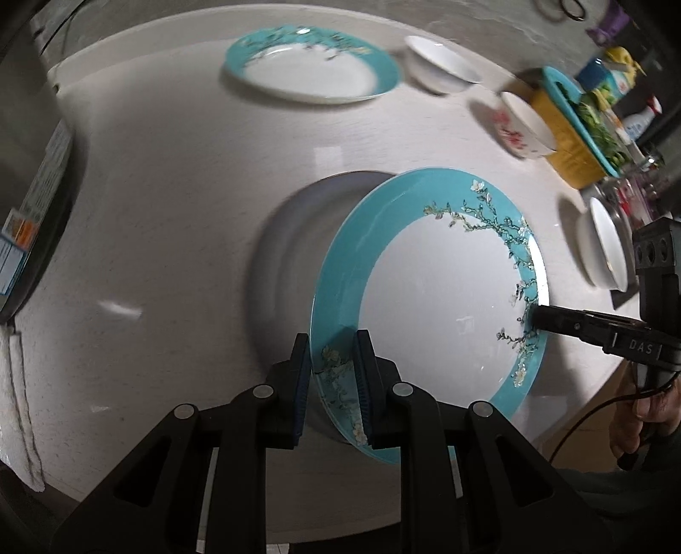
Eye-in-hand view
camera range to the blue plate at 443,290: 0.156 m.
depth at the flower bowl at 526,128: 0.290 m.
the grey plate at 289,252 distance to camera: 0.217 m.
3D dist the blue plate at 443,290 to the grey plate at 289,252: 0.126 m.
the spot at pixel 335,183 depth (from camera): 0.244 m.
